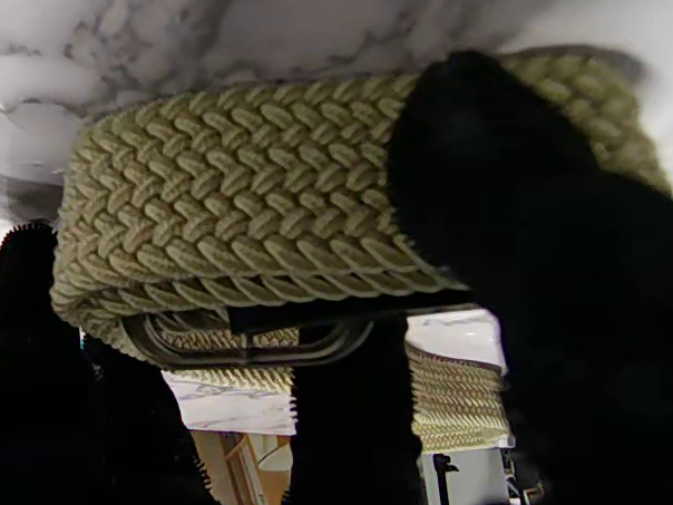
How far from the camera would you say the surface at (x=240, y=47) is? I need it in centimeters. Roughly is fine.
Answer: Approx. 9 cm.
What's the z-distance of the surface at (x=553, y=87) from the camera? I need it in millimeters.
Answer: Approx. 103 mm.
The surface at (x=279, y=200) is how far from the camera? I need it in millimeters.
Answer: Approx. 96 mm.
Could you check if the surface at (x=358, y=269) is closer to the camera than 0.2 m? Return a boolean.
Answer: True
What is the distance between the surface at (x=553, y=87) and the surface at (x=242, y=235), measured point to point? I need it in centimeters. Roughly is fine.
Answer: Approx. 5 cm.
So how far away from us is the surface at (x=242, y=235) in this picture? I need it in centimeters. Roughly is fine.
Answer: Approx. 9 cm.
